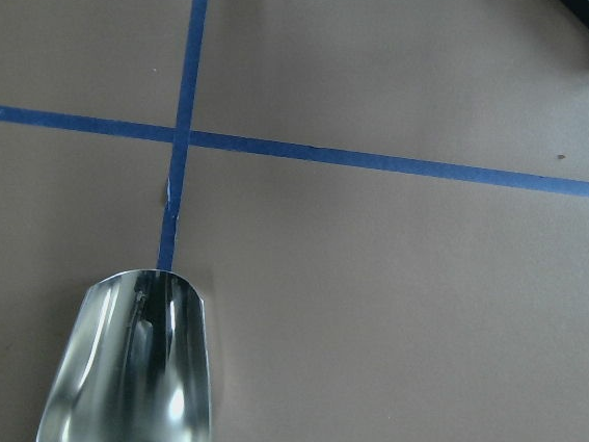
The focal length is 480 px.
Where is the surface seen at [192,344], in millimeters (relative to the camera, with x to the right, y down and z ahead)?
(-64, 78, 304)

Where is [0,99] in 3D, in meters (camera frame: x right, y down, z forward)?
(-0.192, -0.080, 0.318)

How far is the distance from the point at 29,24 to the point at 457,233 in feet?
1.04

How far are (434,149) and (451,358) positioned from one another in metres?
0.14

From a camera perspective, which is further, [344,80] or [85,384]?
[344,80]

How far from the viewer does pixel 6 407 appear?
1.023 feet

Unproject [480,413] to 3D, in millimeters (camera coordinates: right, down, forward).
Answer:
(126, 130, 321)

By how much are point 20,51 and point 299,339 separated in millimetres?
264

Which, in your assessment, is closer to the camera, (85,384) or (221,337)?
(85,384)

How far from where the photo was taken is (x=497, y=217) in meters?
0.33

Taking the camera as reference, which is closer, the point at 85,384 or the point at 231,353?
the point at 85,384

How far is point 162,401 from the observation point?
0.29 metres

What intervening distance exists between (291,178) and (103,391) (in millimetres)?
175

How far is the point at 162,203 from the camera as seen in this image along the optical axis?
0.32m

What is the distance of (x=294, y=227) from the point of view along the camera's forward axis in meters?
0.32

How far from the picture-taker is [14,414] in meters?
0.31

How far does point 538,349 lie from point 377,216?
0.471ft

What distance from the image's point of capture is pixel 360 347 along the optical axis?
32.0 cm

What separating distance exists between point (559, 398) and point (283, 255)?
0.701 feet

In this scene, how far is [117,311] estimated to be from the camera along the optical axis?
30.0cm

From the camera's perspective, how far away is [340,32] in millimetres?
327
